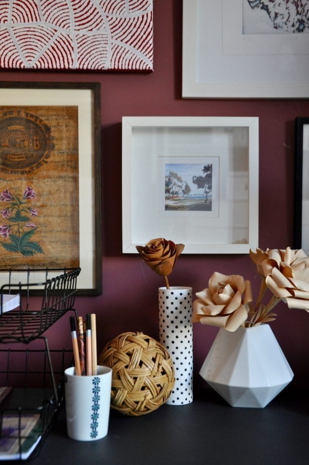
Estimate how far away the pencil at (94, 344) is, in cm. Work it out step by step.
Edge pixels: (93, 313), (95, 374)
Real span across the view ≈ 9.2 cm
Apparent span = sqrt((95 - 93)^2 + (374 - 313)^2) = 61 px
Focal length ≈ 450 px
Distance from the camera = focal length * real span / apparent span = 450 * 9.2 / 61 = 67.9 cm
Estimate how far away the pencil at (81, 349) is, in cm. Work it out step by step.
Edge pixels: (80, 316), (83, 374)
Real span across the view ≈ 8.7 cm
Apparent span = sqrt((83 - 80)^2 + (374 - 316)^2) = 58 px
Distance from the camera = focal length * real span / apparent span = 450 * 8.7 / 58 = 67.5 cm
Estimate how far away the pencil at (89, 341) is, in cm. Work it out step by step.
Edge pixels: (88, 314), (89, 375)
Real span across the view ≈ 9.1 cm
Apparent span = sqrt((89 - 88)^2 + (375 - 314)^2) = 61 px
Distance from the camera = focal length * real span / apparent span = 450 * 9.1 / 61 = 67.1 cm
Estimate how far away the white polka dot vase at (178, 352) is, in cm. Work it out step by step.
Edge pixels: (175, 286), (176, 406)
Real span across the view ≈ 20.5 cm
Apparent span = sqrt((176 - 175)^2 + (406 - 286)^2) = 120 px
Distance from the camera = focal length * real span / apparent span = 450 * 20.5 / 120 = 76.9 cm
